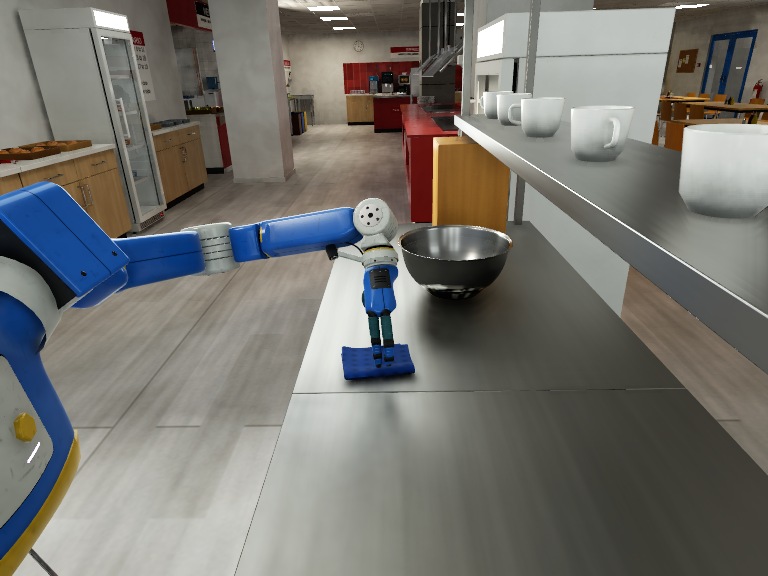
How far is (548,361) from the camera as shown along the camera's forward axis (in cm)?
87.7

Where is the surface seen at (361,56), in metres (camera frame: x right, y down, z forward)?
(-0.679, -6.990, 14.853)

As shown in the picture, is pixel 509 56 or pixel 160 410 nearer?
pixel 509 56

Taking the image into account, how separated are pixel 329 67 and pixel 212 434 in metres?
14.890

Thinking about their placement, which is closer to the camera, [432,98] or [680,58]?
[432,98]

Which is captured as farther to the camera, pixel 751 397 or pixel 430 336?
pixel 751 397

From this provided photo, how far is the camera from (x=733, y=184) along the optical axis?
401mm

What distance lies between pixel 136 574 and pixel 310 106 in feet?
49.116

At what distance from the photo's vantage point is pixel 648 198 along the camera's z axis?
1.618 feet

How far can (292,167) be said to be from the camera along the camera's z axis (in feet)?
25.025

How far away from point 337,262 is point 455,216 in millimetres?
363

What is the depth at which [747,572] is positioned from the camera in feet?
1.646

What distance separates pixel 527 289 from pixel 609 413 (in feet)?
1.534

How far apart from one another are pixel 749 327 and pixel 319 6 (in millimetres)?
10318

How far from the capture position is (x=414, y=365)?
34.52 inches

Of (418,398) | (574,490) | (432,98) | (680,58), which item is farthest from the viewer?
(680,58)

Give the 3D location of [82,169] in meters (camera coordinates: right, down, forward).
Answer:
(-2.399, -0.943, 3.914)

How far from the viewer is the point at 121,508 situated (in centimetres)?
171.8

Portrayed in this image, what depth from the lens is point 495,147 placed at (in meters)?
0.942

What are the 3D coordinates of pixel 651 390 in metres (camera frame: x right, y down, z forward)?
(0.429, 0.164, 0.789)

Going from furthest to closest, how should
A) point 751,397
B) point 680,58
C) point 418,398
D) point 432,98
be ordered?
point 680,58 → point 432,98 → point 751,397 → point 418,398

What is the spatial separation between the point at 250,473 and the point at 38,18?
4.390m

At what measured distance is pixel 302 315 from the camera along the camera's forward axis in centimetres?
307.6
